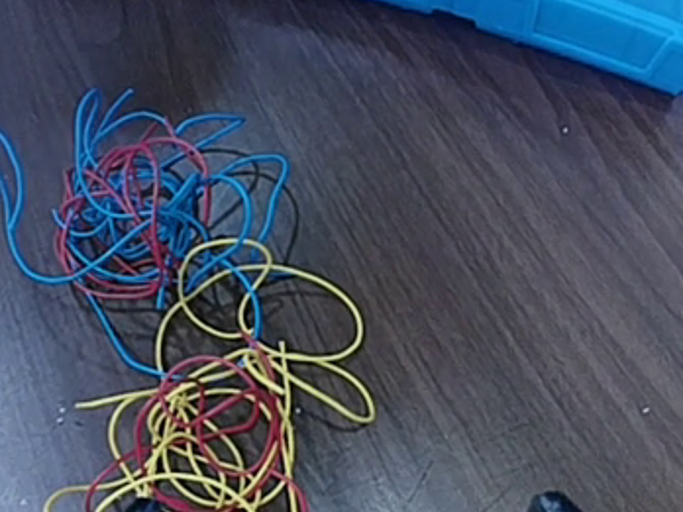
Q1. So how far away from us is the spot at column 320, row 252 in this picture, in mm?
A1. The spot at column 320, row 252 sits about 295 mm away.

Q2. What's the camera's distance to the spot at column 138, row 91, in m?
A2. Approximately 0.332 m.

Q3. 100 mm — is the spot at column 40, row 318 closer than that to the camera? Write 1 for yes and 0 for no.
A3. 0

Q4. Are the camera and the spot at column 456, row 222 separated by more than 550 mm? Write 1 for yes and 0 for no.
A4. 0

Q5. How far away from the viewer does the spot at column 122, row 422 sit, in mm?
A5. It's 258 mm away.

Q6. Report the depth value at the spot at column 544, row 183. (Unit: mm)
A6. Looks like 316 mm.

